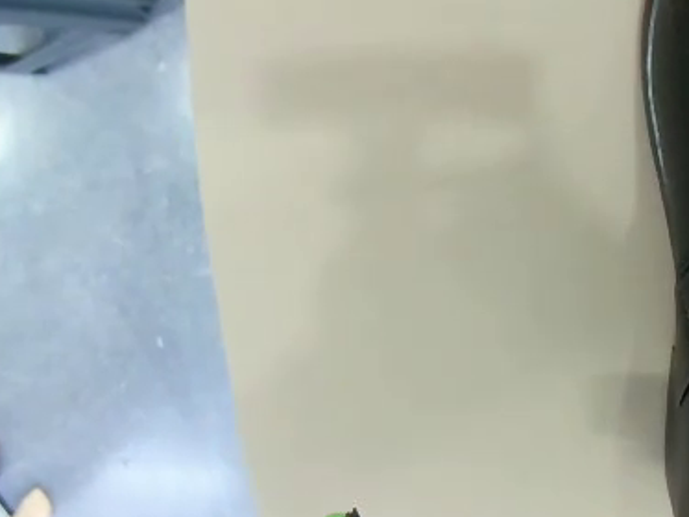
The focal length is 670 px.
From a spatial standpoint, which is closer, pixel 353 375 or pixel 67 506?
pixel 353 375

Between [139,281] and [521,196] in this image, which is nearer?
[521,196]

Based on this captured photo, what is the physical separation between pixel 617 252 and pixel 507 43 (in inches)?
2.84

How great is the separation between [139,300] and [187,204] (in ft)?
0.76

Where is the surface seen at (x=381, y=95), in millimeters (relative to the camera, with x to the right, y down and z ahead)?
(10, -49, 198)

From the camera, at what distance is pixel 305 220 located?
0.21 m

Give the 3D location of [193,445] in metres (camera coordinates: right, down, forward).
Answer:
(-0.332, 0.392, 1.379)

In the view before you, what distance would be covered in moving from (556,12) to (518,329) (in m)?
0.10

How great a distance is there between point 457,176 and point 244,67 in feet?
0.24

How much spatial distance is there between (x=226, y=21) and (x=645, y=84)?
0.13 meters

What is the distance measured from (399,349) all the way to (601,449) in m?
0.08

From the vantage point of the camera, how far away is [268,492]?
0.25 meters

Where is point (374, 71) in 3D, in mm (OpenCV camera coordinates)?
(8, -56, 197)

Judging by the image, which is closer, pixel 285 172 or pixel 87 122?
pixel 285 172

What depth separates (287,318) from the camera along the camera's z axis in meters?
0.22

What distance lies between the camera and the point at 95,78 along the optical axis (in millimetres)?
1210

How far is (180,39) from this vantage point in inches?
45.30

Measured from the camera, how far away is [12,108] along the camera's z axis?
49.99 inches

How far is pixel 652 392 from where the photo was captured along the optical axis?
20.4 centimetres

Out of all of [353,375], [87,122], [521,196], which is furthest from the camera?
[87,122]

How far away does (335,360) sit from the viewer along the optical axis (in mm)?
224

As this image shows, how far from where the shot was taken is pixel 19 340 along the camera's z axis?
4.668 ft

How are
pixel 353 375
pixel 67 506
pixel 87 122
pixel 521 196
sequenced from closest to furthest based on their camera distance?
pixel 521 196 → pixel 353 375 → pixel 87 122 → pixel 67 506
